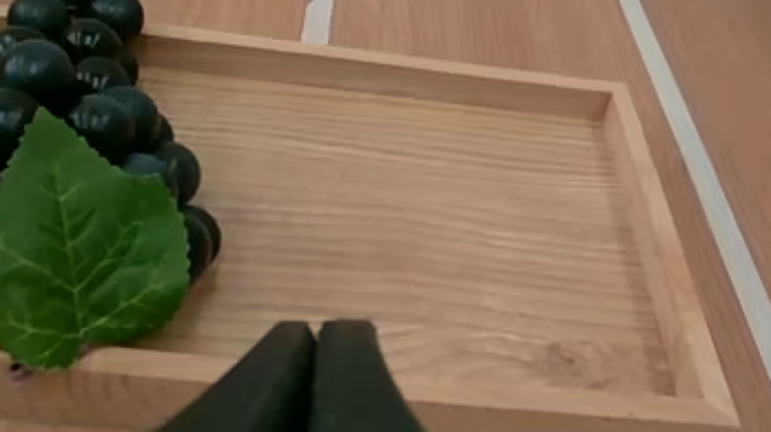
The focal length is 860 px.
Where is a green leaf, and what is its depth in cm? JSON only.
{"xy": [76, 247], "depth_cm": 21.3}
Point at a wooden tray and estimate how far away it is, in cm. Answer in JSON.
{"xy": [475, 209], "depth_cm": 30.4}
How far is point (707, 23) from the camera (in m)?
0.459
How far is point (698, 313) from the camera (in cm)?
26.0
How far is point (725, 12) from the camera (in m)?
0.471
